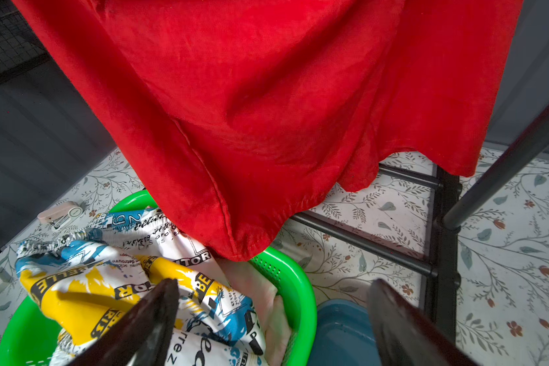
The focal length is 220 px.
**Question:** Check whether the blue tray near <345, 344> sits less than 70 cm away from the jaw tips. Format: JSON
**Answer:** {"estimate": true}

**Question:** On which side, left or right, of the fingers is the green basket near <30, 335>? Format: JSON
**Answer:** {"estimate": "left"}

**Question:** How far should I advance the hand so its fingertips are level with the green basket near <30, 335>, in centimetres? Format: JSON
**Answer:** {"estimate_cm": 10.5}

